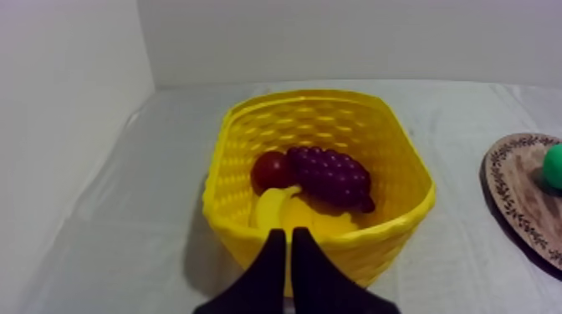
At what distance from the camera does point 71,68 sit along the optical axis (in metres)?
0.41

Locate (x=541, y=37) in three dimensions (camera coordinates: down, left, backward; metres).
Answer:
(-0.295, -0.625, -0.545)

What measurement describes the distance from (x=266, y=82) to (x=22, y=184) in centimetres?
50.5

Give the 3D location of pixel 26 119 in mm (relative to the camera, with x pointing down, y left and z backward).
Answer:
(-53, 332, -324)

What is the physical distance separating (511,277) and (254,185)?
31.3 centimetres

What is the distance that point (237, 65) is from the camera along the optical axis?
66.0 cm

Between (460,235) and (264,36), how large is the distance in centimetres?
51.2

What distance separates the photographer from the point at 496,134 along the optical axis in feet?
1.49

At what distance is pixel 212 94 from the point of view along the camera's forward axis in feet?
2.13

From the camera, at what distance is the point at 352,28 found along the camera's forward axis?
23.63 inches

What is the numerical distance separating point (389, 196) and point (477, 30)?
0.52m

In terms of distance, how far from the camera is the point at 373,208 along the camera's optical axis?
0.34m

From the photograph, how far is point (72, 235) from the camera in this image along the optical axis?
0.37 metres

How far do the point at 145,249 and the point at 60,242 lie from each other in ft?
0.48

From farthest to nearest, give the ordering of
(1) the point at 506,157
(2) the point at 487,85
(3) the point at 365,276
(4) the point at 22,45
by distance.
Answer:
(2) the point at 487,85 → (1) the point at 506,157 → (4) the point at 22,45 → (3) the point at 365,276

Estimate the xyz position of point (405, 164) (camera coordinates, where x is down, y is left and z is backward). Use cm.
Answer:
(0.4, -11.4, -28.1)

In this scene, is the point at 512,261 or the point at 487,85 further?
the point at 487,85

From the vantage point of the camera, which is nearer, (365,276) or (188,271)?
(365,276)

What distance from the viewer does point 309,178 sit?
0.37 m

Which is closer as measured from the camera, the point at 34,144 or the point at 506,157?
the point at 34,144

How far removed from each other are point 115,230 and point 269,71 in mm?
443

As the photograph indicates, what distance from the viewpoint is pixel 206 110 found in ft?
1.97

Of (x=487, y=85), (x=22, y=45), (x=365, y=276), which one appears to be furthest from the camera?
(x=487, y=85)
